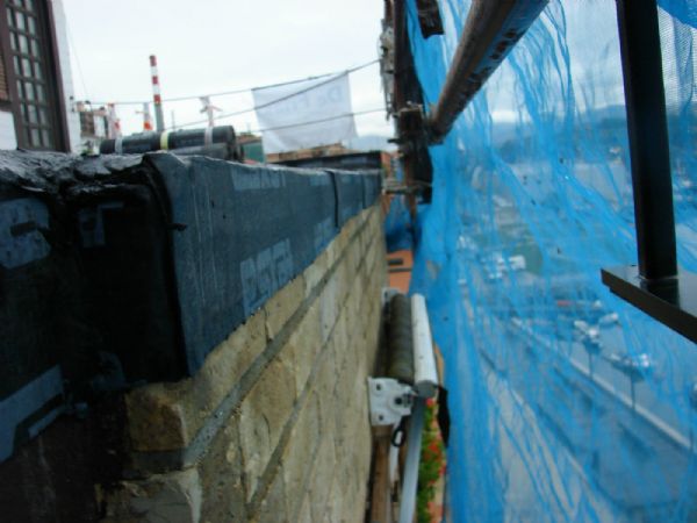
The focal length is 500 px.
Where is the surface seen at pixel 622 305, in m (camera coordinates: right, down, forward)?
(0.67, 0.11, 1.24)

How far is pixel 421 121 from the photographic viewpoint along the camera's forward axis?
11.5 feet

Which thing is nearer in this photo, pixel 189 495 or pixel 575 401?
pixel 189 495

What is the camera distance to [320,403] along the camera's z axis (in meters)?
1.30

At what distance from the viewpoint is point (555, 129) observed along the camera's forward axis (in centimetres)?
138

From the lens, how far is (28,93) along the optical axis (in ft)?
13.3

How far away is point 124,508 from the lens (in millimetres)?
536

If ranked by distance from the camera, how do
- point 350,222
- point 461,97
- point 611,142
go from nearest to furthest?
point 611,142, point 461,97, point 350,222

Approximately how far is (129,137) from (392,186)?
11.0 feet

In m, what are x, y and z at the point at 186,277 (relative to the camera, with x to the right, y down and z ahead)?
(-0.17, 0.02, 0.53)

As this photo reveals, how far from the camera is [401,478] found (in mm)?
3672

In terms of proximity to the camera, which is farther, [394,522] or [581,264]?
[394,522]

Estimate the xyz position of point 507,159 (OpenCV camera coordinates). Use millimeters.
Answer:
(587, -376, 1856)

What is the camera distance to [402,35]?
3.54m

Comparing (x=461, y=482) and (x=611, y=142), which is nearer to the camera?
(x=611, y=142)

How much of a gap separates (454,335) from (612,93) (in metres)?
2.43

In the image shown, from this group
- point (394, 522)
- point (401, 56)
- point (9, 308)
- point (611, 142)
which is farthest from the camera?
point (401, 56)

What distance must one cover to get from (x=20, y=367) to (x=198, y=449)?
0.72 ft

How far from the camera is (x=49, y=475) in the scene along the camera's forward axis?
50 cm

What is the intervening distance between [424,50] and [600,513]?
213cm

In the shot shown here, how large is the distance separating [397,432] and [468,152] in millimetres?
1570

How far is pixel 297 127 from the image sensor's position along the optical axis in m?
10.5

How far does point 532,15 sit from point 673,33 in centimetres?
37
